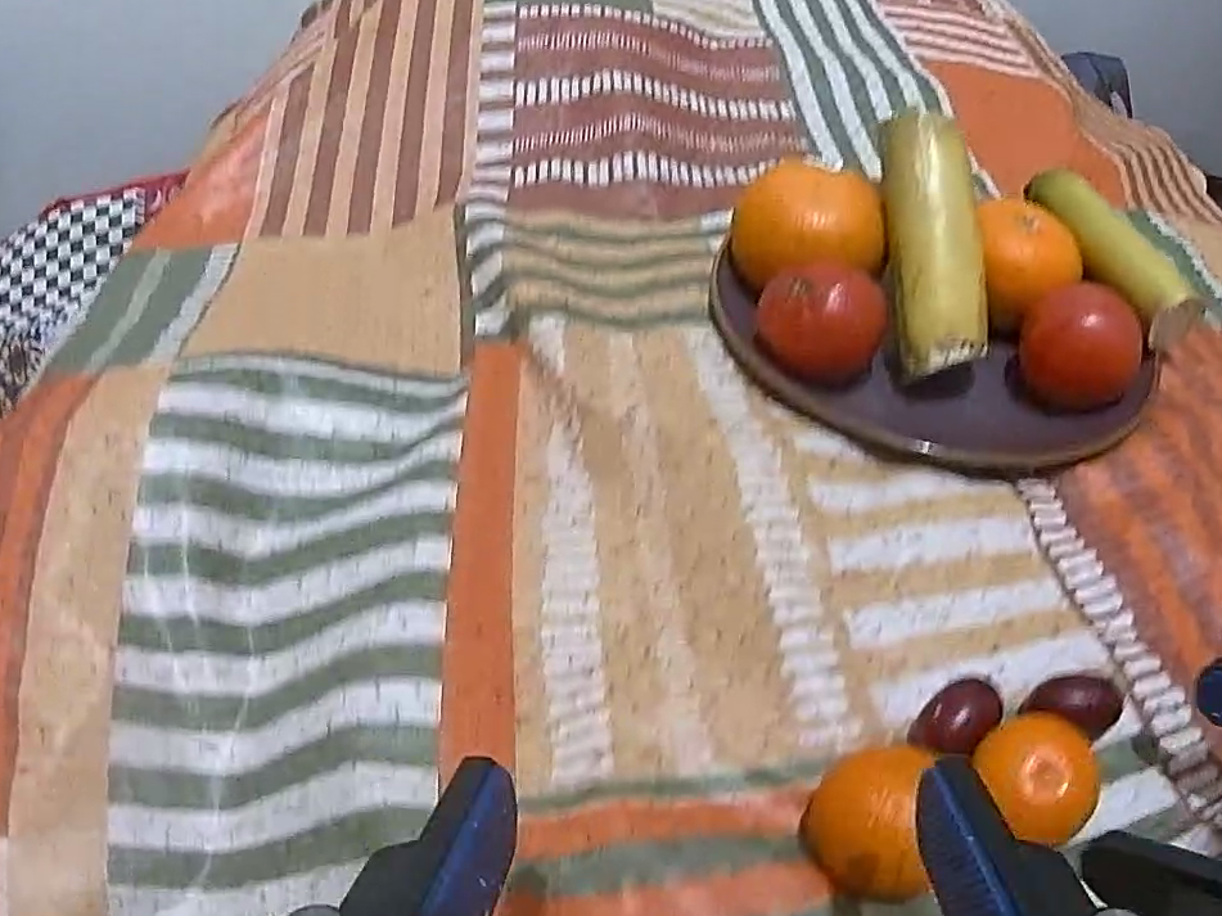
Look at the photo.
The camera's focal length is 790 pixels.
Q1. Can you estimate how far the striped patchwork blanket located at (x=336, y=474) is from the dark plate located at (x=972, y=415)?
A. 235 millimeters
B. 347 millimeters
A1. A. 235 millimeters

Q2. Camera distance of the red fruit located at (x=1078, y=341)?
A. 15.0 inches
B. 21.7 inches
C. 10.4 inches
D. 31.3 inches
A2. C. 10.4 inches

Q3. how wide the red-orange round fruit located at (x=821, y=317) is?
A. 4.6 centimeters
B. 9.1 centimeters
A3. A. 4.6 centimeters

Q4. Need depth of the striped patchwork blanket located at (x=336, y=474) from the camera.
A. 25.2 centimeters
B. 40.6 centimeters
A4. A. 25.2 centimeters

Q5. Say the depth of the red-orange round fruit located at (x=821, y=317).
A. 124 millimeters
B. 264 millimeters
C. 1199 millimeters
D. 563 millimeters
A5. B. 264 millimeters

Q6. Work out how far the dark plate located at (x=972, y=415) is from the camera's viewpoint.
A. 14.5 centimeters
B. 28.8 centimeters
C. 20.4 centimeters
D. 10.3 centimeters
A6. B. 28.8 centimeters

